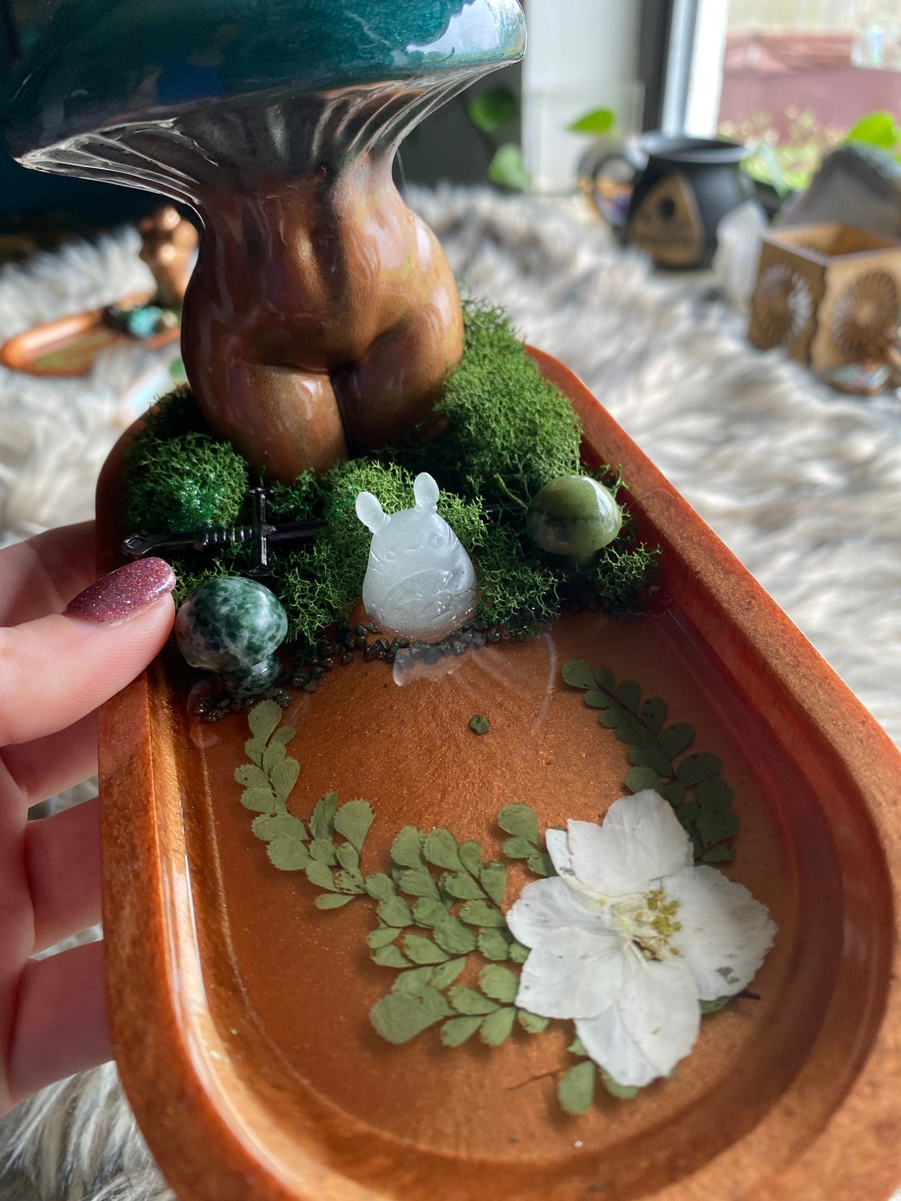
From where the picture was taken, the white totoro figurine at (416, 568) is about 20 centimeters away.
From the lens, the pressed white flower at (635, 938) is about 17 centimeters away.
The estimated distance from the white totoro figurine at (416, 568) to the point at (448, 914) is 5 centimeters.
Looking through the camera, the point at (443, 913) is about 18 centimeters away.
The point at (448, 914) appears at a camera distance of 18 centimeters.
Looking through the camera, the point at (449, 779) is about 19 centimeters away.
